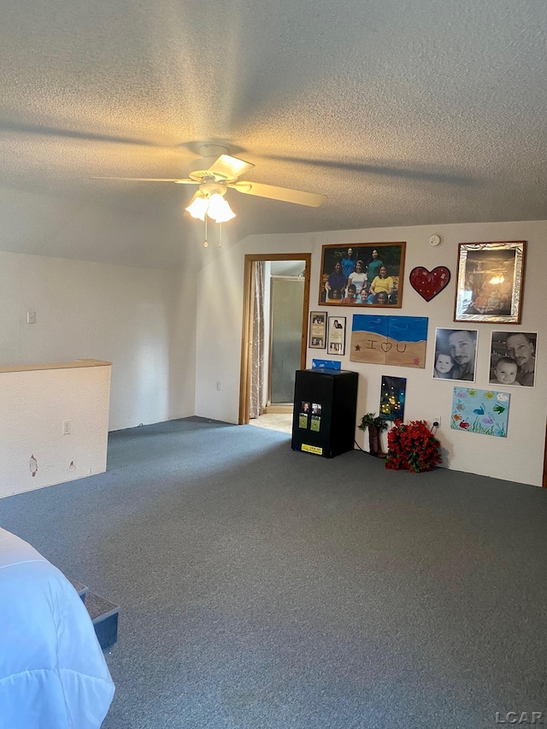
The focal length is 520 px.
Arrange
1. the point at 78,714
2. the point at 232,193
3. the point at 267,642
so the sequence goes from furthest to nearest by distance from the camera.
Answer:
the point at 232,193 > the point at 267,642 > the point at 78,714

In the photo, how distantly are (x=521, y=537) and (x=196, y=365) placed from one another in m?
4.33

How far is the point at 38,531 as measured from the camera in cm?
317

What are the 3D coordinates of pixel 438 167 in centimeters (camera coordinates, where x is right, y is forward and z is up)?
(95, 300, 114)

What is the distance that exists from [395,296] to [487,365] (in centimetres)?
107

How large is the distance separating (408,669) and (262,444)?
337cm

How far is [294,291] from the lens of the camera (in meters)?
7.34

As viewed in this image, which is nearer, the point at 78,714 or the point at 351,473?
the point at 78,714

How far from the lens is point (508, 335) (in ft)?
14.7

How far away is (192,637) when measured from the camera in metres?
2.25

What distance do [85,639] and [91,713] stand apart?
198 millimetres

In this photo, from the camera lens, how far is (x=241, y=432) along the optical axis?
5.91 meters

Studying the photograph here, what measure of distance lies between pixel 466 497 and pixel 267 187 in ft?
9.13

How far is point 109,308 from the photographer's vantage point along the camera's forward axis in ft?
18.2

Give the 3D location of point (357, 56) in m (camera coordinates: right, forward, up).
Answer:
(0.29, 1.78, 1.06)

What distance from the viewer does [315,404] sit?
505 centimetres

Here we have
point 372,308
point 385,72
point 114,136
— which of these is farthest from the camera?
point 372,308

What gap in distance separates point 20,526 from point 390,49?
3.20 metres

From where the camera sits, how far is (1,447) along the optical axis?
363 cm

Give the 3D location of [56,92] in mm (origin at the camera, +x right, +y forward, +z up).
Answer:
(-904, 2170, 1134)

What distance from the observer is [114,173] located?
3.43 meters

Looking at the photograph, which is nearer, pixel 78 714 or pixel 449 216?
pixel 78 714
